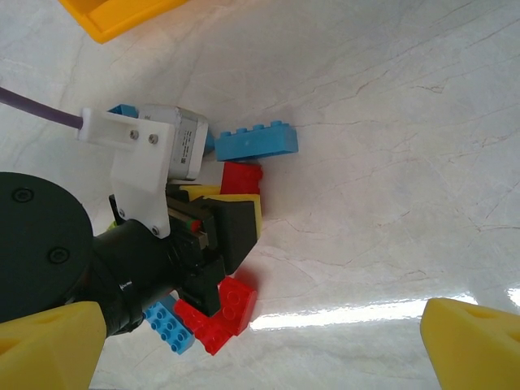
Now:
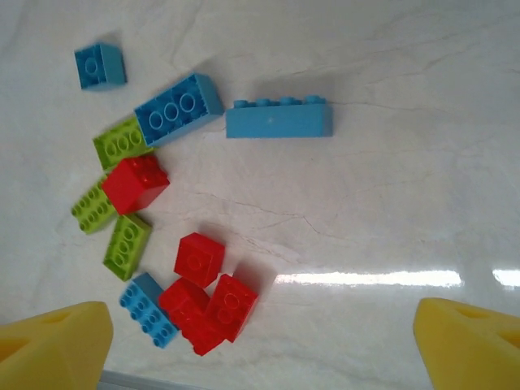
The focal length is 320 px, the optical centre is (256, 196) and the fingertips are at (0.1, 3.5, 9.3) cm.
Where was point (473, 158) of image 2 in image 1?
[403, 153]
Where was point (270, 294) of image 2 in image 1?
[266, 291]
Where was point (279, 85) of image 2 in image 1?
[254, 119]
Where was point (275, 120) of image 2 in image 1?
[250, 142]
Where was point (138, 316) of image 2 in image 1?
[158, 326]
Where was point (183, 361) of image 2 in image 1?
[199, 369]
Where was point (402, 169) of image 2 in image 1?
[354, 169]
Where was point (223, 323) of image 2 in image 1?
[228, 320]
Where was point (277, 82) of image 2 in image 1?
[253, 116]
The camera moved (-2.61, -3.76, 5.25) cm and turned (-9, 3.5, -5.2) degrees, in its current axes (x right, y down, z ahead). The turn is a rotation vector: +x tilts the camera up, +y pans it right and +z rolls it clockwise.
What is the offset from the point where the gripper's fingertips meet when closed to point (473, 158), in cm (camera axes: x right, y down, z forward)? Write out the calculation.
In image 1: (403, 153)
Lens distortion: small
With the camera's turn undone = (403, 153) rotated by (9, -3.5, 5.2) degrees = (390, 115)
Disparity in x = 390 - 473 = -83 px
Pixels from centre = 390 - 256 = 134 px
Depth = (focal length * move right - pixels from centre * move ahead) / disparity = (320 * (-2.61) - 134 * 5.25) / (-83) = (-835.2 - 703.5) / (-83) = -1538.7 / (-83) = 18.5 cm
Right of the camera ~ 12.7 cm
Down from the camera ~ -2.2 cm
Offset = (right, down, depth) - fingertips = (12.7, -2.2, 18.5) - (0.1, 3.5, 9.3) = (12.6, -5.7, 9.2) cm
Between the fingers? no
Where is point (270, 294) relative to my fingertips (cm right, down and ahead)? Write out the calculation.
In image 1: (266, 291)
Lens distortion: small
With the camera's turn undone = (266, 291) rotated by (9, -3.5, 5.2) degrees = (240, 238)
Disparity in y = 238 - 294 = -56 px
Pixels from centre = 238 - 196 = 42 px
Depth = (focal length * move down - pixels from centre * move ahead) / disparity = (320 * (-3.76) - 42 * 5.25) / (-56) = (-1203.2 - 220.5) / (-56) = -1423.7 / (-56) = 25.4 cm
Right of the camera = (x - centre x) * depth / focal length = (270 - 256) * 25.4 / 320 = 1.1 cm
Down from the camera = (y - centre y) * depth / focal length = (294 - 196) * 25.4 / 320 = 7.8 cm
Offset = (right, down, depth) - fingertips = (1.1, 7.8, 25.4) - (0.1, 3.5, 9.3) = (1.0, 4.3, 16.1) cm
Between the fingers? no
